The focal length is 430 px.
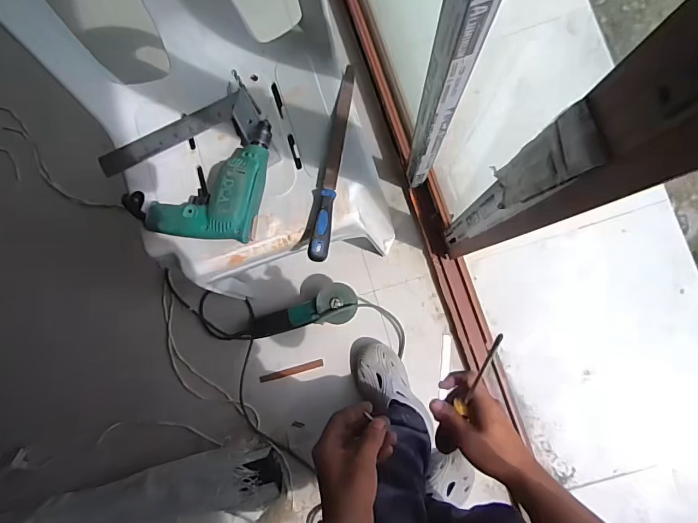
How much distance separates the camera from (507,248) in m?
1.073

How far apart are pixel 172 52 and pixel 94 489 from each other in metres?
1.034

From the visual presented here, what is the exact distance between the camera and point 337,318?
40.85 inches

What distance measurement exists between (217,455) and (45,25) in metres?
0.972

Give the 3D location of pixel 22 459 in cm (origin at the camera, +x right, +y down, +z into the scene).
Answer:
(-86.8, 52.8, 113.5)

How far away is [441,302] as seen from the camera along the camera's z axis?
109.8 cm

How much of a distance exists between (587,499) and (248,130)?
3.792 feet

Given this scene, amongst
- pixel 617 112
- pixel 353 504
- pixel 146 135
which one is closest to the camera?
pixel 617 112

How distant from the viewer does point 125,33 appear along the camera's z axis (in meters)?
1.398

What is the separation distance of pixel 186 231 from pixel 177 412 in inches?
28.24

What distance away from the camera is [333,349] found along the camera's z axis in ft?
3.664

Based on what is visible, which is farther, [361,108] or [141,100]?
[361,108]

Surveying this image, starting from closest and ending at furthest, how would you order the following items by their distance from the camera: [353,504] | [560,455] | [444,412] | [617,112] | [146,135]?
1. [617,112]
2. [353,504]
3. [444,412]
4. [146,135]
5. [560,455]

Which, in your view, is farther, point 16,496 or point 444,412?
point 16,496

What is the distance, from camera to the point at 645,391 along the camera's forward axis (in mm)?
1112

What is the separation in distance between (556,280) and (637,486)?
54.7cm

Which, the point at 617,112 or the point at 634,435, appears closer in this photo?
the point at 617,112

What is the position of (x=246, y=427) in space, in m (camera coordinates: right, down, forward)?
(-0.266, 0.432, 1.107)

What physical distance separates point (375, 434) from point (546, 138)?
1.131ft

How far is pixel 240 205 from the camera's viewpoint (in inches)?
24.00

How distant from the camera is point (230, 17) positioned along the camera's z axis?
0.667 meters

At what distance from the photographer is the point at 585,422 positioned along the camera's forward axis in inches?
42.18

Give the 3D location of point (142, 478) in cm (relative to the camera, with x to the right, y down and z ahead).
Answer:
(-51.2, 53.8, 105.7)
